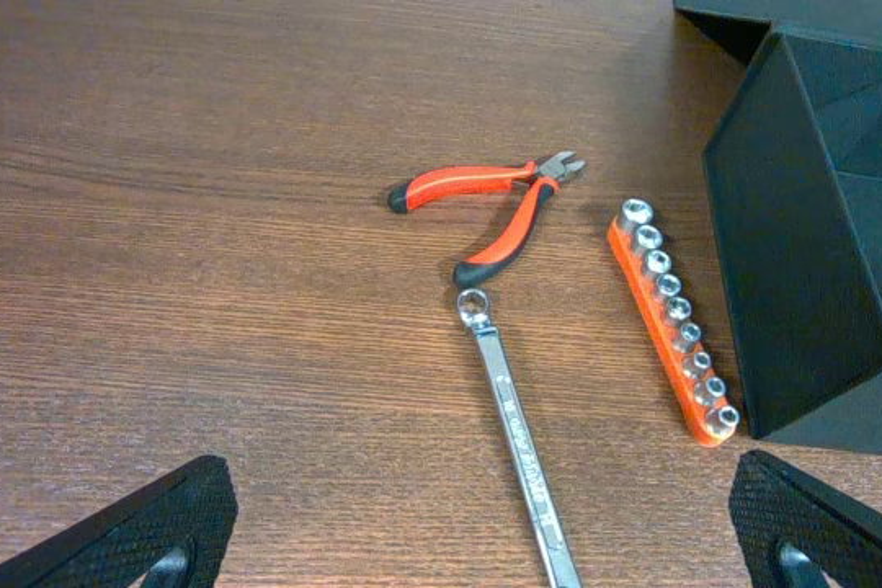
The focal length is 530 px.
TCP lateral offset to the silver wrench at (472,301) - left 0.006 meters
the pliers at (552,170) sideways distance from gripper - right 0.037 meters
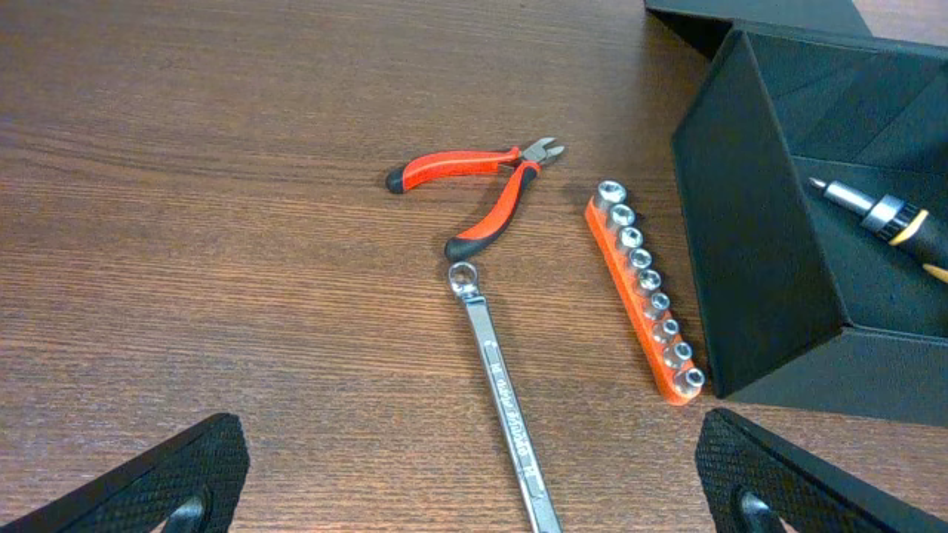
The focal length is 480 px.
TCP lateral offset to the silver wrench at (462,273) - left 0.006 meters
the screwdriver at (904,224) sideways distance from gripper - right 0.246 meters
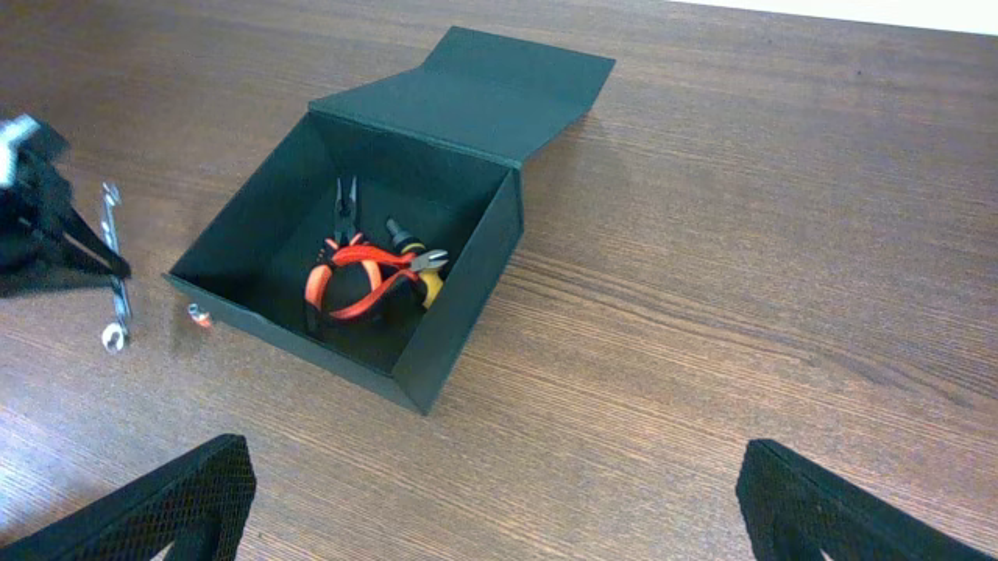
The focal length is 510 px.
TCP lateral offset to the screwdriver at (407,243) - left 0.075 meters
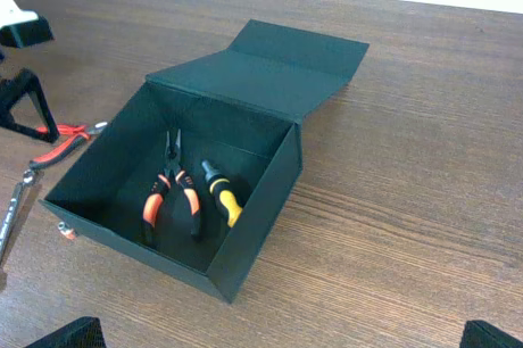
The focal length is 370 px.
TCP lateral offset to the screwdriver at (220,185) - left 0.070 meters
